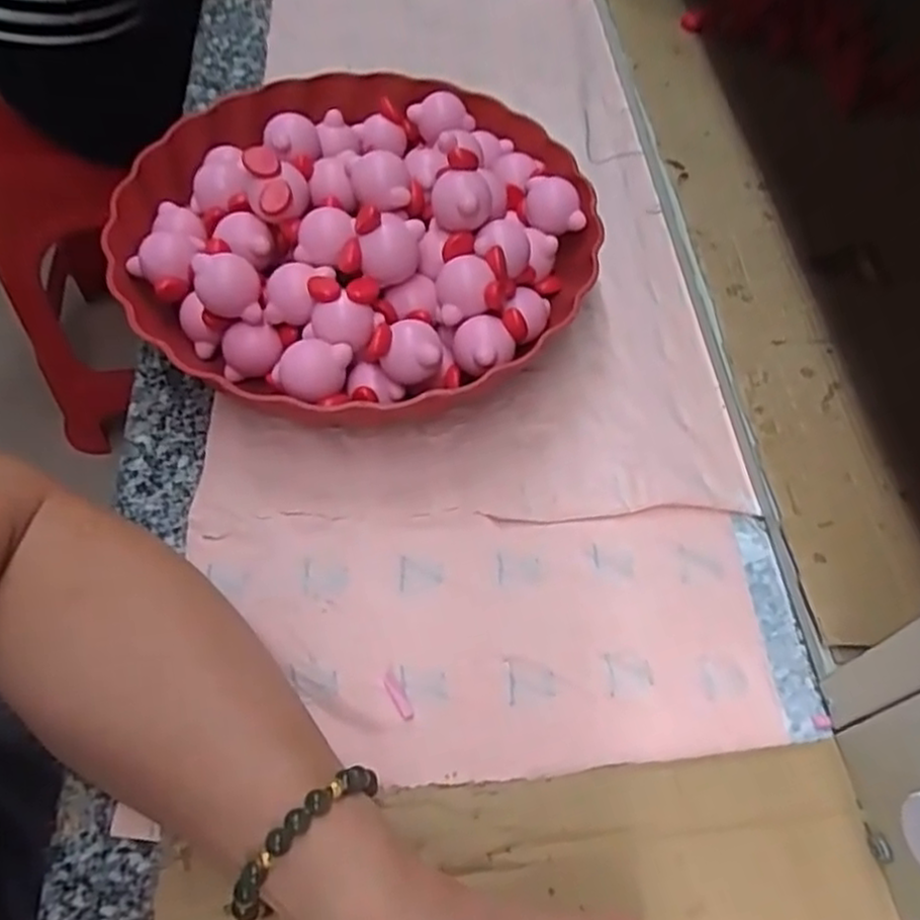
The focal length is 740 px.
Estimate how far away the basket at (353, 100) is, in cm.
39.2
